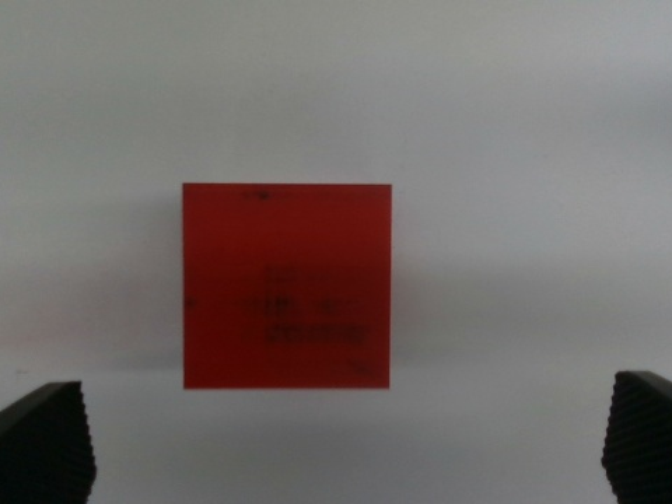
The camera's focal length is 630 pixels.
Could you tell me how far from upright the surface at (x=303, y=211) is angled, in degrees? 76
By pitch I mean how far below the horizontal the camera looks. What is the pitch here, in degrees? 84
